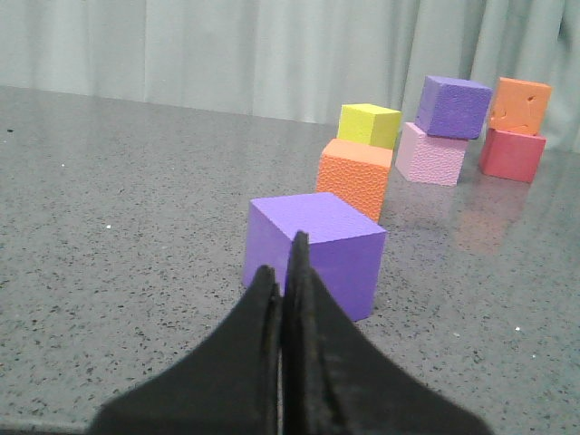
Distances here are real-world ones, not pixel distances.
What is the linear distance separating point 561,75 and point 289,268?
83.5 centimetres

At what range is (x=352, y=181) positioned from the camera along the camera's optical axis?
381 millimetres

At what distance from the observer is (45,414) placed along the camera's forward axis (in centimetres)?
18.5

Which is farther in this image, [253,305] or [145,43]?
[145,43]

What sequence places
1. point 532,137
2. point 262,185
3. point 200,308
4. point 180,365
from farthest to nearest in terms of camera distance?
point 532,137
point 262,185
point 200,308
point 180,365

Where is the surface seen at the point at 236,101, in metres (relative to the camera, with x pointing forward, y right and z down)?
(0.765, -0.092, -0.166)

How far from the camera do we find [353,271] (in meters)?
0.250

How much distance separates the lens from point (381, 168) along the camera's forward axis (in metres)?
0.371

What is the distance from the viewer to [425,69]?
740 mm

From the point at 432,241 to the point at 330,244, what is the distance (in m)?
0.184

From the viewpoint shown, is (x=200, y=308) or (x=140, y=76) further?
(x=140, y=76)

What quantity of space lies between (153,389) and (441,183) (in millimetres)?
515

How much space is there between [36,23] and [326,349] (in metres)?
0.818

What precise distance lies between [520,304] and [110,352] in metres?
0.262

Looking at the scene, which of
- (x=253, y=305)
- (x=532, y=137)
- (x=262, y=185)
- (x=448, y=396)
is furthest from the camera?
(x=532, y=137)

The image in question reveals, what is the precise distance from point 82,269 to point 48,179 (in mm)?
164

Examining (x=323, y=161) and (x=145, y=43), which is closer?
(x=323, y=161)

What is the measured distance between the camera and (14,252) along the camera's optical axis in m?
0.292

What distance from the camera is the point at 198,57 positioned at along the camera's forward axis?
0.737 m

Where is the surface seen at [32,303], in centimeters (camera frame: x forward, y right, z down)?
(24.9, -14.4, 5.9)

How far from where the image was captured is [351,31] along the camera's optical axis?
0.723 metres

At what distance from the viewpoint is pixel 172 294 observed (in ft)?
0.890

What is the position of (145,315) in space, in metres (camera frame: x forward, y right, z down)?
(0.250, -0.081, 0.066)
